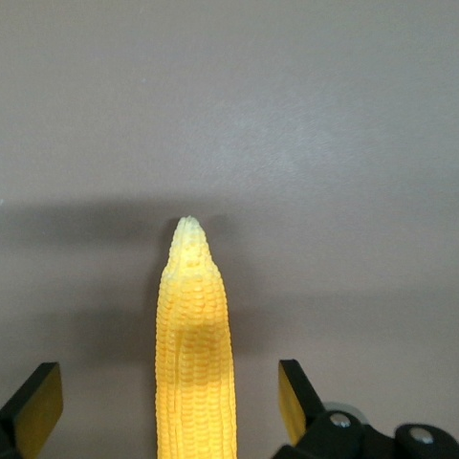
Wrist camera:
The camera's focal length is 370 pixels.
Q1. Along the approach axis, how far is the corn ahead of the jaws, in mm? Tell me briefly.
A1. Close to 38 millimetres.

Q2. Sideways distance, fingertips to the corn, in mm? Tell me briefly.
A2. 11 millimetres to the right.

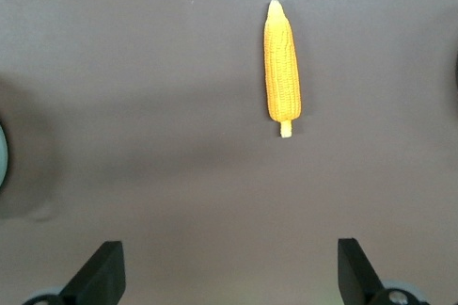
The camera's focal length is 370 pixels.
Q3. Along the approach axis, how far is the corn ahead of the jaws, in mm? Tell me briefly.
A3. Close to 388 millimetres.

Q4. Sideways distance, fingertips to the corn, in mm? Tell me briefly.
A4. 54 millimetres to the right.

